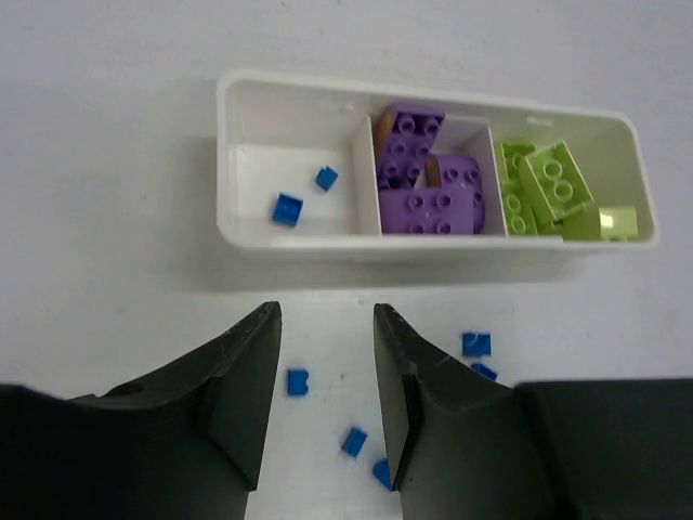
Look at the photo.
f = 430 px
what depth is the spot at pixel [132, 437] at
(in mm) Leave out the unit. 48
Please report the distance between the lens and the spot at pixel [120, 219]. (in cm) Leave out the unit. 24.6
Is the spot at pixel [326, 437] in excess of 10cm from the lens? yes
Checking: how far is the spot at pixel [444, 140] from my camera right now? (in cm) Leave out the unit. 29.4
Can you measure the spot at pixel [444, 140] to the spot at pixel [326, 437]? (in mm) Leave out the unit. 210
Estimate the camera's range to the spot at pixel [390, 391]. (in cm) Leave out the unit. 10.6
